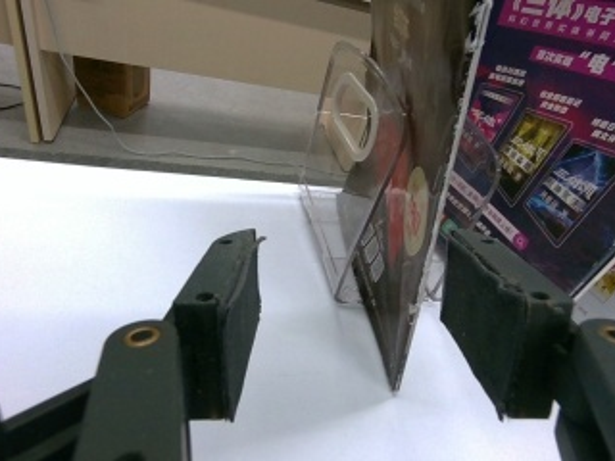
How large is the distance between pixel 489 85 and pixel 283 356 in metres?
0.265

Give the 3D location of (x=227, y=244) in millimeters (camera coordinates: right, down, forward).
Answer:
(-18, 3, 96)

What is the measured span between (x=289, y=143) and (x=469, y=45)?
1.872 metres

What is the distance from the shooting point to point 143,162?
154.8 cm

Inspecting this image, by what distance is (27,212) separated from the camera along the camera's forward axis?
0.990 feet

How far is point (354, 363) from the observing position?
26.4 centimetres

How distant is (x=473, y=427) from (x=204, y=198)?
266 mm

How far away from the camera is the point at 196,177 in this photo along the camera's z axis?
1.264 feet

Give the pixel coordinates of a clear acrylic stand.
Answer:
(348, 181)

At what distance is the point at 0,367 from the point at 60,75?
1602mm

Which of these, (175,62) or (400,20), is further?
(175,62)

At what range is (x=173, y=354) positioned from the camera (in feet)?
0.208

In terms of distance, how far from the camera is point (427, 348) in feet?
0.945

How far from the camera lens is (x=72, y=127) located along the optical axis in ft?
5.260

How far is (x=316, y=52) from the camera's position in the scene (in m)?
1.472

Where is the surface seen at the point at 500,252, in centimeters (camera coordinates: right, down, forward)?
(4.2, 0.5, 9.0)

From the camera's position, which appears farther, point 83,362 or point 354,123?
point 354,123

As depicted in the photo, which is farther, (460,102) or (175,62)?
(175,62)
